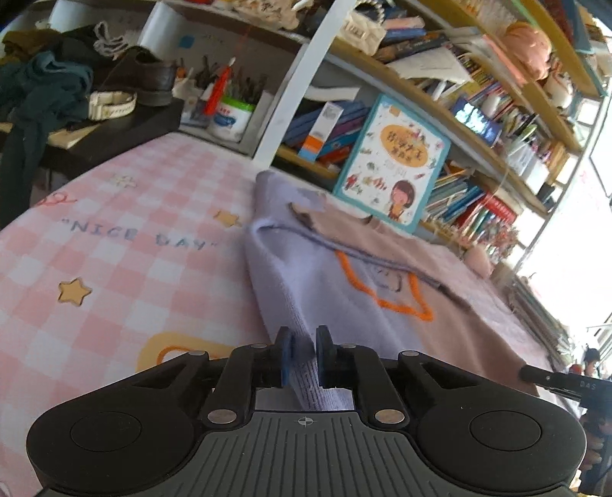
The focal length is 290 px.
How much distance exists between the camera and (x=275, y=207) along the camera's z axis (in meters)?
0.36

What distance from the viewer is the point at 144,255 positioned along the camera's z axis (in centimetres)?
20.5

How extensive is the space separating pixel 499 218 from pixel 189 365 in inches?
40.46

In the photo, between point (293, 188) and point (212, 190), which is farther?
point (293, 188)

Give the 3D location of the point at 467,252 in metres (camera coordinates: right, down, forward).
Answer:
(0.483, -0.034, 0.764)

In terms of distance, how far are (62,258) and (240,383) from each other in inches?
7.24

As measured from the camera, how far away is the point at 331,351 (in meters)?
0.10

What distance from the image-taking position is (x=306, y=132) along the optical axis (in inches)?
25.08

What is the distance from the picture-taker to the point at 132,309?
0.529 ft

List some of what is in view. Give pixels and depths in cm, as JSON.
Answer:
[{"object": "tablecloth", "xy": [126, 259], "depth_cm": 19.1}, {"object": "bookshelf", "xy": [479, 126], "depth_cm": 59.6}]

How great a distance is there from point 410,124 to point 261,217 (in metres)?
0.51

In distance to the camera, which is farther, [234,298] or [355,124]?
[355,124]

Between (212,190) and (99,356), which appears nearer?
(99,356)

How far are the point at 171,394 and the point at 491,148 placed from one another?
33.12 inches

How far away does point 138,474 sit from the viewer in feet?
0.12

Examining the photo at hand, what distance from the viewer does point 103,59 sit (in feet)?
1.08

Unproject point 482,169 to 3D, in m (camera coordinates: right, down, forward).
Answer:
(0.588, -0.315, 0.793)

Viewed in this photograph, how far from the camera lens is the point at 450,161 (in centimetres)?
78.3
